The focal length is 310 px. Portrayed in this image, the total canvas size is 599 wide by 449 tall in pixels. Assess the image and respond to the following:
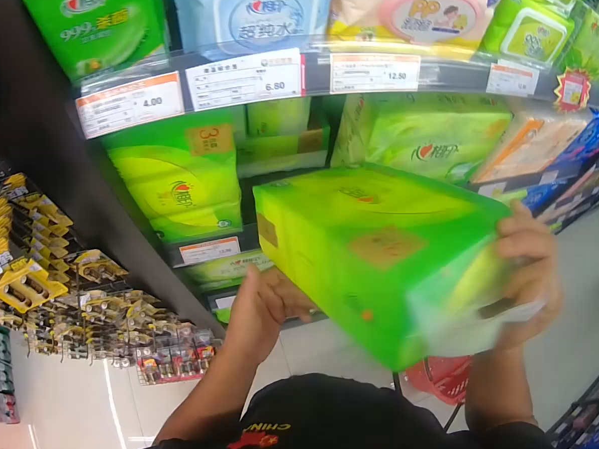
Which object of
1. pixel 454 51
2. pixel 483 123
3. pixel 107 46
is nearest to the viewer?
pixel 107 46

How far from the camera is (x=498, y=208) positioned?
0.798 feet

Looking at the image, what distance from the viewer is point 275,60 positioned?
0.742ft

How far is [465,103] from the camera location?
0.380 meters

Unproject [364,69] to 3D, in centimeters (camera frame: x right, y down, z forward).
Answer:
(5.7, -13.9, 24.8)

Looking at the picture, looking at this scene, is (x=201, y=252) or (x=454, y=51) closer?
(x=454, y=51)

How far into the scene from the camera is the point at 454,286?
0.190 metres

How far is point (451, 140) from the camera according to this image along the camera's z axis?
425 millimetres

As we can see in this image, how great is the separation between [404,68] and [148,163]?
0.905 feet

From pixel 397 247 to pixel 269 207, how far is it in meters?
0.162

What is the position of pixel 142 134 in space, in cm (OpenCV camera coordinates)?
(-14.5, -8.1, 25.0)

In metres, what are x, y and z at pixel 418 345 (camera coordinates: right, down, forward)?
(0.077, 0.080, 0.182)

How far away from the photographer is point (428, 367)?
3.541 ft

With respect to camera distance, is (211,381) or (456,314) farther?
(211,381)

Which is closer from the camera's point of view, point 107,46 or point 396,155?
point 107,46

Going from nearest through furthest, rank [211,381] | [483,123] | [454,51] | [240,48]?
1. [240,48]
2. [454,51]
3. [211,381]
4. [483,123]

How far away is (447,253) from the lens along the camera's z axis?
195mm

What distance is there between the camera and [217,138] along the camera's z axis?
29.7 centimetres

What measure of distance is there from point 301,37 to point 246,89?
0.063 meters

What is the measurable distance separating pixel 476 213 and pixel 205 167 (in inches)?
11.07

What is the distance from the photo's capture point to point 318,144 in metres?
0.499

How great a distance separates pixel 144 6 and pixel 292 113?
29.8cm

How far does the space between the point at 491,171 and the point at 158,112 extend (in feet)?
1.873
